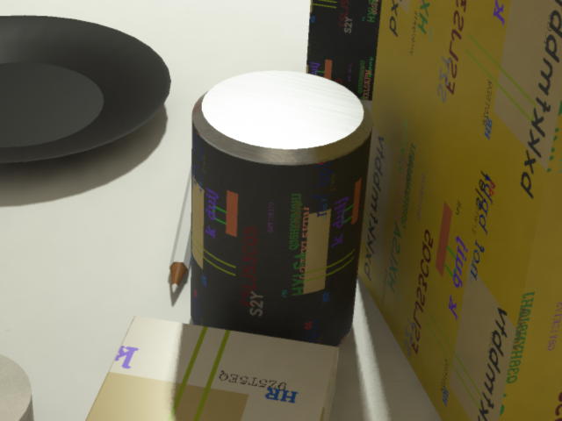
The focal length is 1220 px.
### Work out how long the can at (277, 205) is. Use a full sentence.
Lengthwise, the can at (277, 205) comes in at around 11.3 centimetres.

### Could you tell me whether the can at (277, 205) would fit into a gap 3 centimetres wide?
No.

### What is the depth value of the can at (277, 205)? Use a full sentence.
In camera coordinates, the can at (277, 205) has a depth of 47.9 centimetres.

